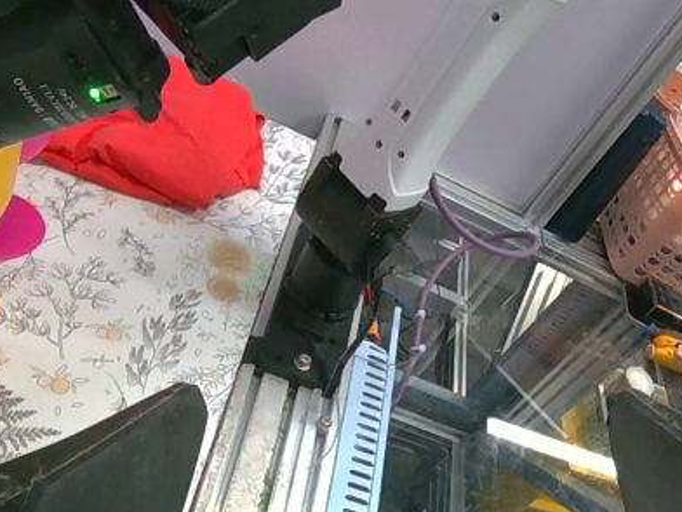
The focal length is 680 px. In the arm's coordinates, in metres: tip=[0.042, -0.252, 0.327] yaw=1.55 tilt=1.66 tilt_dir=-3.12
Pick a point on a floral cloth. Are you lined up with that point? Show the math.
Floral cloth: pixel (134, 302)
Where the gripper would land if lowered straight down: below the picture
Offset right in the picture: about -0.076 m
Offset up in the picture: about 0.290 m
Picture right, in the arm's axes = (cos(yaw), sin(yaw)) = (cos(1.55), sin(1.55)) = (0.021, 1.000)
Picture up, in the arm's axes = (-sin(yaw), cos(yaw)) = (-1.000, 0.021)
Move = offset right * picture right + offset up * picture up = -0.076 * (0.021, 1.000) + 0.290 * (-1.000, 0.021) = (-0.292, -0.070) m
Goal = tip + move = (0.042, -0.252) + (-0.292, -0.070) = (-0.250, -0.322) m
Length of the move = sqrt((-0.292)^2 + (-0.070)^2) = 0.300 m
Lined up (within 0.02 m)? 0.300 >= 0.02, so no
